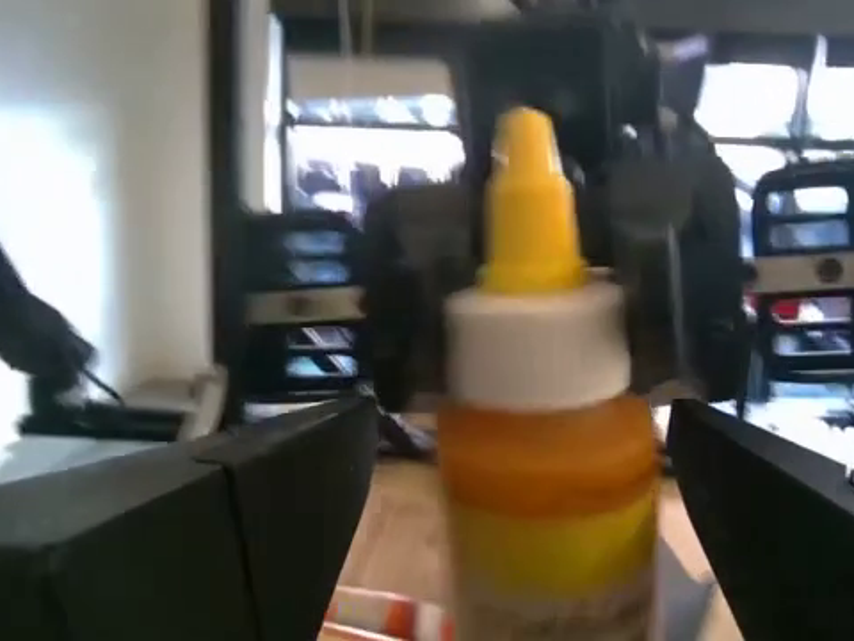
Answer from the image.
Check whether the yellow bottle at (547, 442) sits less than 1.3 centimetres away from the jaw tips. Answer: no
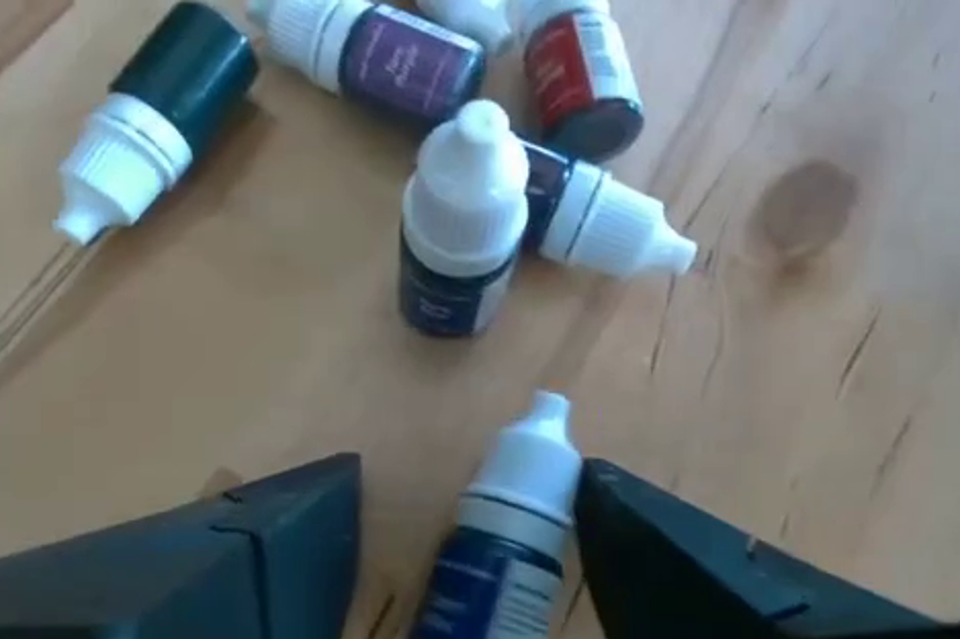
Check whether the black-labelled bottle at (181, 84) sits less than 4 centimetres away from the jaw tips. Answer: no
